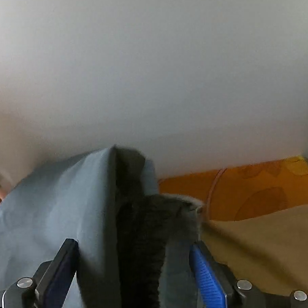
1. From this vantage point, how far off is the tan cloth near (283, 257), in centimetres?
Around 15.0 cm.
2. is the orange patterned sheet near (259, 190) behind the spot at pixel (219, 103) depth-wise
yes
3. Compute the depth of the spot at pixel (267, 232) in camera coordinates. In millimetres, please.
Looks like 177 mm.
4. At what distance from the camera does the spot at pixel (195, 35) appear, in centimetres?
Maybe 14.9 cm.
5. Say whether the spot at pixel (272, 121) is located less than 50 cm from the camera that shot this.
yes
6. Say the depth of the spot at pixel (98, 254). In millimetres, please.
Roughly 98 mm.
